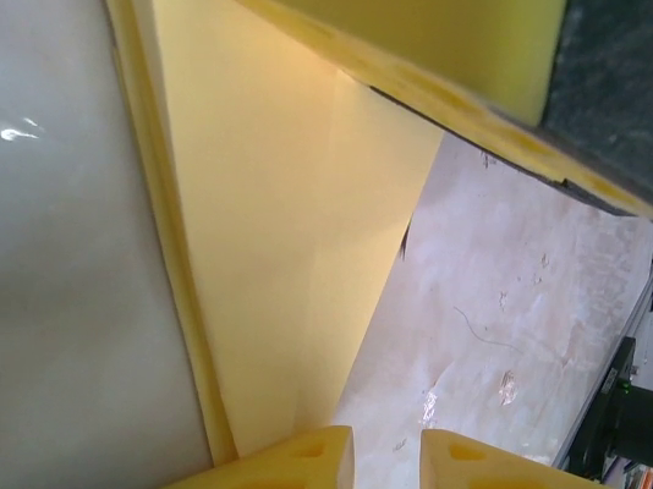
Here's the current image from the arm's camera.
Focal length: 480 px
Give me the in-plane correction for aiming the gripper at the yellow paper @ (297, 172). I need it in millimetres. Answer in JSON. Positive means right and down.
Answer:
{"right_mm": -15, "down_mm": -52}
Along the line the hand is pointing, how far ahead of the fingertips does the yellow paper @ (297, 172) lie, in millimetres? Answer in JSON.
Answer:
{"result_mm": 10}
